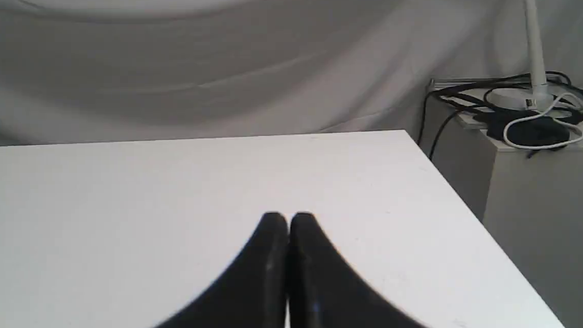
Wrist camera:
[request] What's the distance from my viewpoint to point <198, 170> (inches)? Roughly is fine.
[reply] Maybe 25 in.
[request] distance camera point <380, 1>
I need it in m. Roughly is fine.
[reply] Point <380, 1> sits about 1.26 m away.
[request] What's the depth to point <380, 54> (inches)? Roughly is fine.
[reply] Roughly 53 in.
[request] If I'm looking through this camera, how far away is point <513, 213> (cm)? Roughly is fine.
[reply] Somewhere near 114 cm.
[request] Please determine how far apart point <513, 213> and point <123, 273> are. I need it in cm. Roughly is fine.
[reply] ~97 cm
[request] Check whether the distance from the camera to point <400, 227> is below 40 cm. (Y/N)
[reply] N
